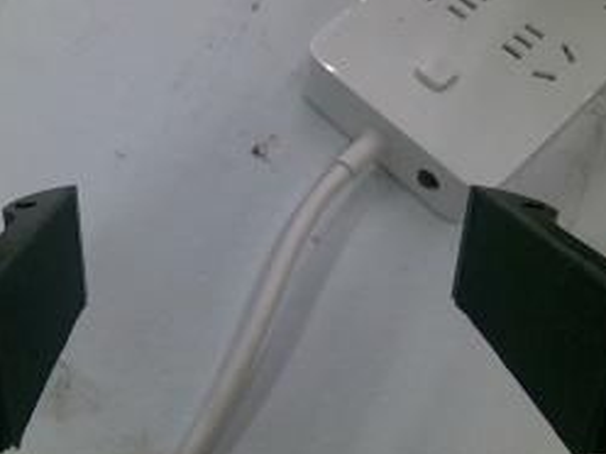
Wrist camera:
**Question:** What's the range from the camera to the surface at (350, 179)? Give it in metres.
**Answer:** 0.203 m

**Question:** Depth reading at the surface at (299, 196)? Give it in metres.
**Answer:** 0.214 m

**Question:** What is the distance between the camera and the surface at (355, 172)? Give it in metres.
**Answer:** 0.201 m

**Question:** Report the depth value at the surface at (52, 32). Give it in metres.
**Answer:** 0.234 m

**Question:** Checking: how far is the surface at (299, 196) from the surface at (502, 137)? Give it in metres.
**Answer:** 0.075 m

